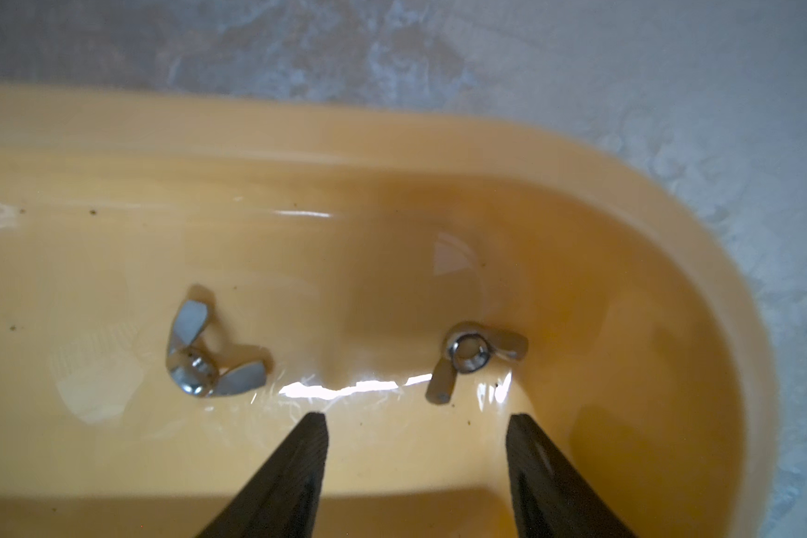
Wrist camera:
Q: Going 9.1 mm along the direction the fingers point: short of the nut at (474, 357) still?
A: yep
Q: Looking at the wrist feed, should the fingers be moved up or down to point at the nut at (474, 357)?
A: up
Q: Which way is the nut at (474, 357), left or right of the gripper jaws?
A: right
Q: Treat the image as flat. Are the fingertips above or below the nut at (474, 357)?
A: below
